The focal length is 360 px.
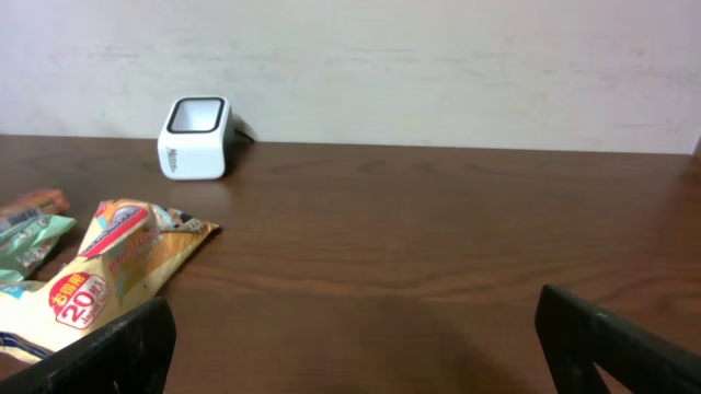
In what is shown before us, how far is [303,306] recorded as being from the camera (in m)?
0.307

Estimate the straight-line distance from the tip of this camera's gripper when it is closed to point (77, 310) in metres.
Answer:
0.215

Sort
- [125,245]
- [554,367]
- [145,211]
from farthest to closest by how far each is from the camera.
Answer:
[145,211] → [125,245] → [554,367]

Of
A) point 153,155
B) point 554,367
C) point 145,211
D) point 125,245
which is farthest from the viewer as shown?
point 153,155

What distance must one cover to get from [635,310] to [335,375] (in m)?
0.266

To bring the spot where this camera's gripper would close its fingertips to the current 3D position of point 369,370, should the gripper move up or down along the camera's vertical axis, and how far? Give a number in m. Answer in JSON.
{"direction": "down", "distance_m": 0.092}

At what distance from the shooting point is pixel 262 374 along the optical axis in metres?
0.254

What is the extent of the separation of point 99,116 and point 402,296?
1.986ft

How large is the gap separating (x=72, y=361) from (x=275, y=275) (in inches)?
11.00

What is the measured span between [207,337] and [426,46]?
47.4cm

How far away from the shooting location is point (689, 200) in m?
0.463

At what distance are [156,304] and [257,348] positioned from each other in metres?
0.206

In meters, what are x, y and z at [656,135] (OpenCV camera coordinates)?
(0.505, -0.099, 0.574)

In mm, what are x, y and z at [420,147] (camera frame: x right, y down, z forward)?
(124, -82, 605)

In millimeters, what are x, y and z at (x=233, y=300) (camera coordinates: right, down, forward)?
(-100, 93, 313)

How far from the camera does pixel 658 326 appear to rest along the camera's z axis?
0.956 ft

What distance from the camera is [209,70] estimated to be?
0.560 metres

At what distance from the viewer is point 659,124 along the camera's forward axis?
56.6cm

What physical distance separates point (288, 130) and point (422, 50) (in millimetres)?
249

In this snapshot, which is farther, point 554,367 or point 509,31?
point 509,31

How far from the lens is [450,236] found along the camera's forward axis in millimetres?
393

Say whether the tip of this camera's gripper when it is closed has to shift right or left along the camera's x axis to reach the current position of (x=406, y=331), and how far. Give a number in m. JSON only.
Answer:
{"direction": "right", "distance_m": 0.048}

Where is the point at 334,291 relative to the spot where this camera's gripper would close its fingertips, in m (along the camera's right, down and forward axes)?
(-0.011, 0.052, 0.228)

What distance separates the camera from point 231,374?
253mm

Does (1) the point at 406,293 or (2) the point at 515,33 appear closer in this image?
(1) the point at 406,293

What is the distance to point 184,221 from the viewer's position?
0.355m
